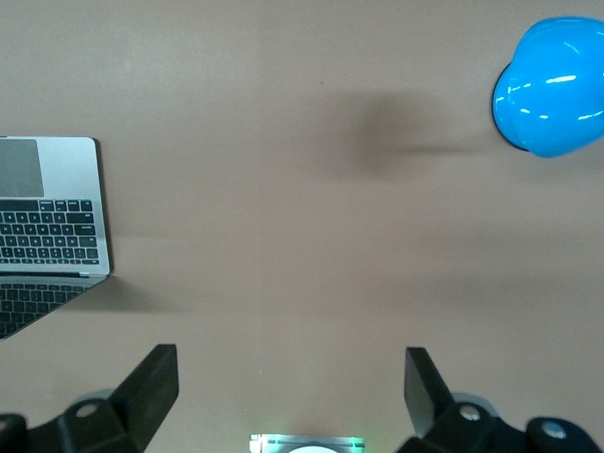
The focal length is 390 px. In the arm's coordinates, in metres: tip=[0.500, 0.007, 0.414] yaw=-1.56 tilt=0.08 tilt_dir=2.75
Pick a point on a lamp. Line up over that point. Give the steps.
Lamp: at (572, 88)
Spot straight below the gripper: (318, 201)
Gap right in the picture ~ 0.206 m
Gap up in the picture ~ 0.127 m
Picture right, in the arm's axes = (cos(yaw), sin(yaw)) = (cos(-1.56), sin(-1.56)) = (0.011, -1.000)
Picture up, in the arm's axes = (-sin(yaw), cos(yaw)) = (1.000, 0.011)
Move = gap right * picture right + gap up * picture up = 0.206 * (0.011, -1.000) + 0.127 * (1.000, 0.011) = (0.129, -0.205) m
New position = tip + move = (0.500, 0.007) + (0.129, -0.205) = (0.629, -0.198) m
Length of the move = sqrt(0.129**2 + (-0.205)**2) = 0.242 m
Lined up before the move (within 0.02 m)? 0.242 >= 0.02, so no
